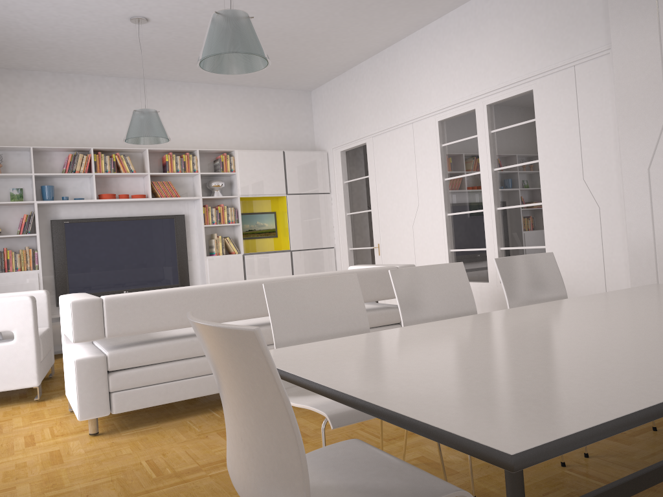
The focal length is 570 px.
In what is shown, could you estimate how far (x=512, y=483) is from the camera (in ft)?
5.61

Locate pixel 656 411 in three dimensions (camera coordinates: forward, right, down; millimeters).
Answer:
(1099, 623, 336)

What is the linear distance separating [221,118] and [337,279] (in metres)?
6.25

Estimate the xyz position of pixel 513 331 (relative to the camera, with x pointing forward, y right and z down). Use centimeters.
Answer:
(201, 64, 33)

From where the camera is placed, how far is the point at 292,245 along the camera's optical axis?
27.6 feet

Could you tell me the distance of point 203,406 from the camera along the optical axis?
404cm

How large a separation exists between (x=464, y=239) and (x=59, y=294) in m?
4.92

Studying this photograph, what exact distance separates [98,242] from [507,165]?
16.5 feet

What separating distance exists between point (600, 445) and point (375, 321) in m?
2.01

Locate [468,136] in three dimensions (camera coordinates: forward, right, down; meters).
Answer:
(6.22, 1.48, -1.09)

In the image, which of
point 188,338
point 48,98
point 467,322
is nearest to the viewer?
point 467,322

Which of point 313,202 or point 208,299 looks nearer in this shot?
point 208,299

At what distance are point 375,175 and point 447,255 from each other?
1.72 m

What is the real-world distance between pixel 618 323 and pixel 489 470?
999 mm

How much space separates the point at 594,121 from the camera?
191 inches

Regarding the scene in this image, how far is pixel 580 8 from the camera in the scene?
491 cm

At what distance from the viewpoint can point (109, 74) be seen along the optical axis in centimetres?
752

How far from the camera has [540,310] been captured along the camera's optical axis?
246 cm

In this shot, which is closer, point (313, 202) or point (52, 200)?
point (52, 200)

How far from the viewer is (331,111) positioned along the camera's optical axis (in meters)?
8.63

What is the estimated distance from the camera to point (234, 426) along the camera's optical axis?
1406mm

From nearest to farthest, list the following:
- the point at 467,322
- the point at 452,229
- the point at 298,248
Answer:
the point at 467,322 → the point at 452,229 → the point at 298,248

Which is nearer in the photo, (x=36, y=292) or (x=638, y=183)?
(x=638, y=183)
